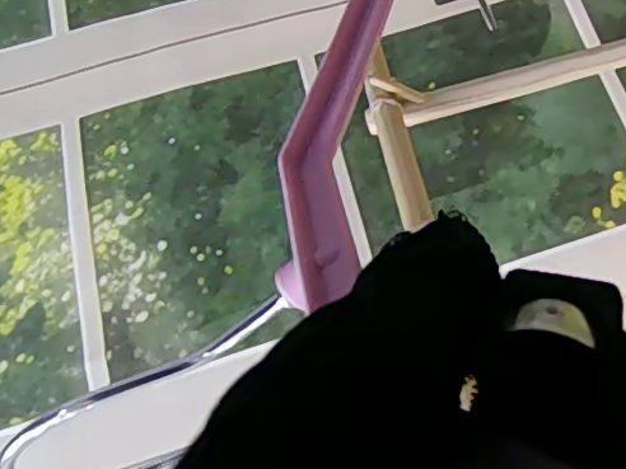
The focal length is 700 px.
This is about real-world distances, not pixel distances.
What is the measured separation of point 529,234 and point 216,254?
0.217 metres

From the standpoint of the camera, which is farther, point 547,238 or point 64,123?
point 64,123

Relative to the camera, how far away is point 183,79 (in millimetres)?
570

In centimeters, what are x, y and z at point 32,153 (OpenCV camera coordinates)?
(-20.1, -6.0, 56.6)

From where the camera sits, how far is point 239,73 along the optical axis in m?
0.563

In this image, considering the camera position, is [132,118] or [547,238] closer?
[547,238]

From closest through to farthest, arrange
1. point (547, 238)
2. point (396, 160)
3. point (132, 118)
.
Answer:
point (396, 160)
point (547, 238)
point (132, 118)

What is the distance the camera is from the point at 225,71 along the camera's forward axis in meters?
0.565

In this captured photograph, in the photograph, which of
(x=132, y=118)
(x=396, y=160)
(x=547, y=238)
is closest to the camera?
(x=396, y=160)

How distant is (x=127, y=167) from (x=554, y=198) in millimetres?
311

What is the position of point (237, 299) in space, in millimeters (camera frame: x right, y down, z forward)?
(-47, 43, 484)

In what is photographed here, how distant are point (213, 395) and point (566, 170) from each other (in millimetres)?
288

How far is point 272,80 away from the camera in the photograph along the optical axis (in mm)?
553

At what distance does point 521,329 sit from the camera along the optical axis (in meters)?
0.107

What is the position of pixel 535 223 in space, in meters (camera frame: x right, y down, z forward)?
(0.157, -0.008, 0.472)

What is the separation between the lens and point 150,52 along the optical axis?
0.587 meters

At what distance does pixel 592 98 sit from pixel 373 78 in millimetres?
213

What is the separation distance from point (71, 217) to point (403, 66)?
266 millimetres

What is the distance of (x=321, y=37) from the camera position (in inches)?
22.08

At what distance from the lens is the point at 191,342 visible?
478 mm

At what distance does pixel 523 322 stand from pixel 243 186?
1.382 feet

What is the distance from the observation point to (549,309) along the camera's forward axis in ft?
0.360
